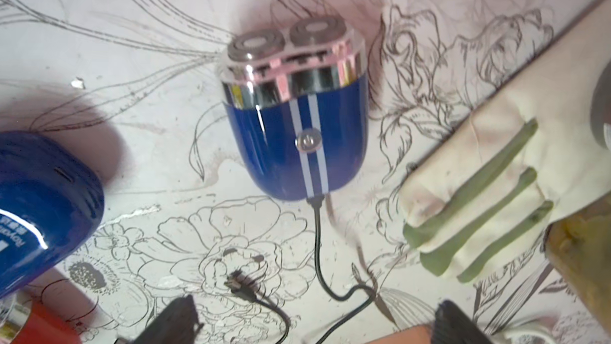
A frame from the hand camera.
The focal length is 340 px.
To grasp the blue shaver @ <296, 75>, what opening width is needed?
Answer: Close to 53 mm.
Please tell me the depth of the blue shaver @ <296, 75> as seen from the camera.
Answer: 116 mm.
